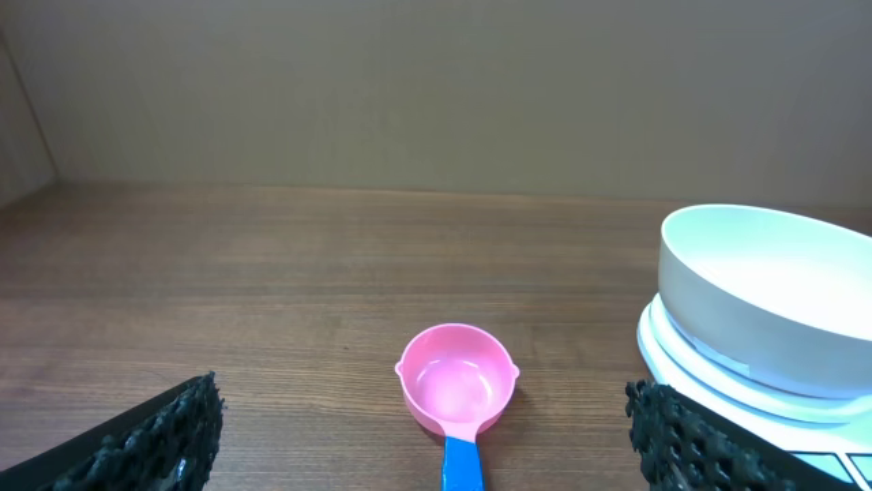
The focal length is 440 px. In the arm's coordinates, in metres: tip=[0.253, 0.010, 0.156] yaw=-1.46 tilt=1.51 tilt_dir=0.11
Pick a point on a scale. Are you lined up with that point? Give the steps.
Scale: pixel (815, 427)
Going straight down, the gripper lands: below the picture
Error right in the picture ~ 0.235 m
Error up in the picture ~ 0.114 m
Picture right, in the arm's axes = (cos(yaw), sin(yaw)) = (cos(-1.46), sin(-1.46)) = (0.111, -0.994)
Picture up, in the arm's axes = (-sin(yaw), cos(yaw)) = (0.994, 0.111)
Move = error right * picture right + error up * picture up = 0.235 * (0.111, -0.994) + 0.114 * (0.994, 0.111) = (0.139, -0.221) m
Goal = tip + move = (0.253, 0.010) + (0.139, -0.221) = (0.392, -0.211) m
Distance to move = sqrt(0.139**2 + (-0.221)**2) = 0.261 m
Lined up (within 0.02 m)? 0.261 >= 0.02, so no
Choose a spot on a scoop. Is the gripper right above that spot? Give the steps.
Scoop: pixel (458, 373)
Going straight down, the gripper lands: below the picture
Error right in the picture ~ 0.020 m
Error up in the picture ~ 0.167 m
Picture right, in the arm's axes = (cos(yaw), sin(yaw)) = (cos(-1.46), sin(-1.46)) = (0.111, -0.994)
Picture up, in the arm's axes = (-sin(yaw), cos(yaw)) = (0.994, 0.111)
Move = error right * picture right + error up * picture up = 0.020 * (0.111, -0.994) + 0.167 * (0.994, 0.111) = (0.168, -0.001) m
Goal = tip + move = (0.253, 0.010) + (0.168, -0.001) = (0.421, 0.009) m
Distance to move = sqrt(0.168**2 + (-0.001)**2) = 0.168 m
Lined up (within 0.02 m)? 0.168 >= 0.02, so no
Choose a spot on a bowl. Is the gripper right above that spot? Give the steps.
Bowl: pixel (765, 273)
Going straight down, the gripper lands: below the picture
Error right in the picture ~ 0.266 m
Error up in the picture ~ 0.231 m
Picture right, in the arm's axes = (cos(yaw), sin(yaw)) = (cos(-1.46), sin(-1.46)) = (0.111, -0.994)
Picture up, in the arm's axes = (-sin(yaw), cos(yaw)) = (0.994, 0.111)
Move = error right * picture right + error up * picture up = 0.266 * (0.111, -0.994) + 0.231 * (0.994, 0.111) = (0.259, -0.239) m
Goal = tip + move = (0.253, 0.010) + (0.259, -0.239) = (0.512, -0.229) m
Distance to move = sqrt(0.259**2 + (-0.239)**2) = 0.352 m
Lined up (within 0.02 m)? 0.352 >= 0.02, so no
